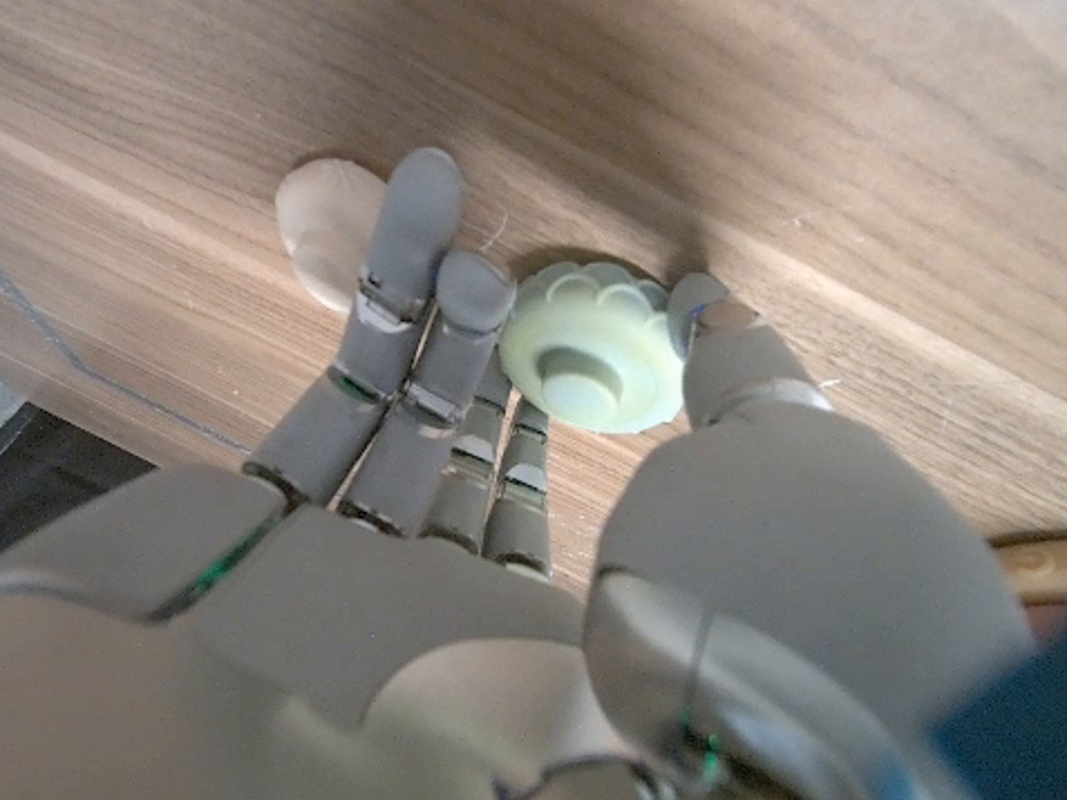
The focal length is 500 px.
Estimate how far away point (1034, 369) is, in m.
0.12
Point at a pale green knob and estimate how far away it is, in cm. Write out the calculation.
Location: (584, 345)
Endpoints: (590, 264), (590, 430)
Apparent size = 430 - 264 = 166 px
Physical size ≈ 4.5 cm
Depth = focal length × physical size / apparent size = 500 × 4.5 / 166 = 13.6 cm
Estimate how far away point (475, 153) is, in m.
0.13
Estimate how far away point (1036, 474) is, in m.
0.15
